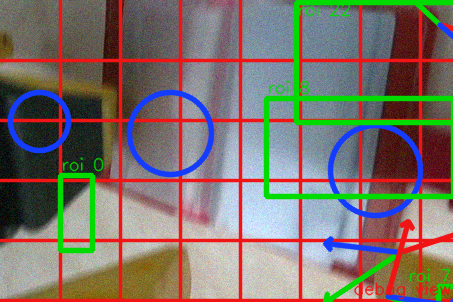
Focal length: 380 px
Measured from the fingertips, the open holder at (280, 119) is 7.3 cm away.
